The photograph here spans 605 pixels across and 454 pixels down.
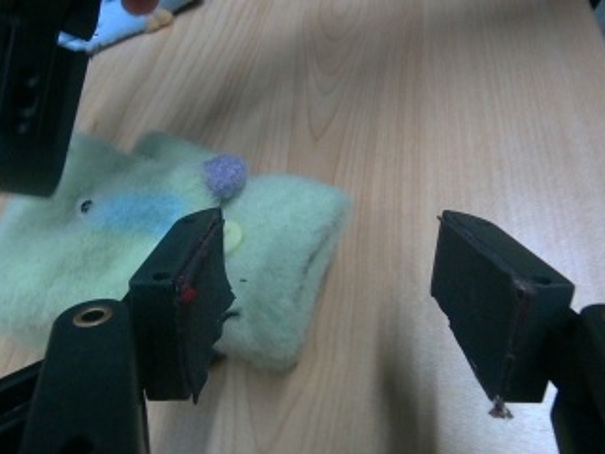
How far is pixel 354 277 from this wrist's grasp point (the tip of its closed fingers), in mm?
38

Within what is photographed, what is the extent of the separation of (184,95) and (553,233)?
0.190m

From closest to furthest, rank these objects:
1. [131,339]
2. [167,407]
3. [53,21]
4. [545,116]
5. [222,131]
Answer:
[131,339] < [53,21] < [167,407] < [545,116] < [222,131]

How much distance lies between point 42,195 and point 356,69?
16.3 centimetres

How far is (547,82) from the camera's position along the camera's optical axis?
7.30 inches

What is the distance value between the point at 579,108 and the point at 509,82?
31mm

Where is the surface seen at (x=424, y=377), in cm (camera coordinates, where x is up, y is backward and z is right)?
(-4.6, -12.6, 3.7)

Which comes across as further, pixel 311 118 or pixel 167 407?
pixel 311 118

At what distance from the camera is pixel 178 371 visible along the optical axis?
2.81 inches

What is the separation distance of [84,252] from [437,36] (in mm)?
199

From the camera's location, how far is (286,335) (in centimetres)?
11.1

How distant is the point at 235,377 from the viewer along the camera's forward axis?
0.446 feet

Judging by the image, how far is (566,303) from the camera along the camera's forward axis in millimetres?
70

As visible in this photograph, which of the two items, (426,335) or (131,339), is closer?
(131,339)

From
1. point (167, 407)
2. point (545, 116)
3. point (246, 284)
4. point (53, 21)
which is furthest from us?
point (545, 116)

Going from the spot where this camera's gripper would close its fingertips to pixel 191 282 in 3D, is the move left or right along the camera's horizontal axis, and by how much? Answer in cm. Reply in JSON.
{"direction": "left", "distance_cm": 2.7}

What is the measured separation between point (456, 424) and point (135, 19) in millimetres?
291

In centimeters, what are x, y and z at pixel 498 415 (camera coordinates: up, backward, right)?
(-4.8, -10.6, 5.0)

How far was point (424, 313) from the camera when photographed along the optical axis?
0.137 meters

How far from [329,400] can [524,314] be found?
0.074 metres

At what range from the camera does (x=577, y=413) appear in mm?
66

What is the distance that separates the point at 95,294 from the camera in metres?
0.116

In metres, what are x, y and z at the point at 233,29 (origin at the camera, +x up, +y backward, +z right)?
(0.124, -0.256, -0.044)

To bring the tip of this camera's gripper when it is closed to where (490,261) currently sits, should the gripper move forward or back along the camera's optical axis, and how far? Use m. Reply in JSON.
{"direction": "back", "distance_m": 0.035}

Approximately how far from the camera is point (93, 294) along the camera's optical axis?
4.58 inches

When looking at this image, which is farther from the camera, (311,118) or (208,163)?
(311,118)

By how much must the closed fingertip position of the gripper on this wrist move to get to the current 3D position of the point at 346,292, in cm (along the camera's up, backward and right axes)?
(-1.6, -3.2, 0.9)
